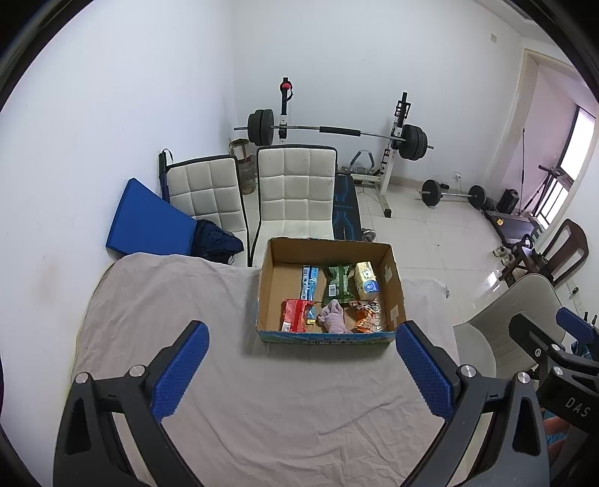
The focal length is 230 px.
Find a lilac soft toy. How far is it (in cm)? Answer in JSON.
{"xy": [333, 318], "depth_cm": 54.3}
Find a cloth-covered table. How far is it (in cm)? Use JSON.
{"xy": [262, 405], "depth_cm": 43.0}
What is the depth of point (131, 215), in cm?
68.7
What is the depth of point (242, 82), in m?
1.55
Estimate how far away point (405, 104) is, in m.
1.43
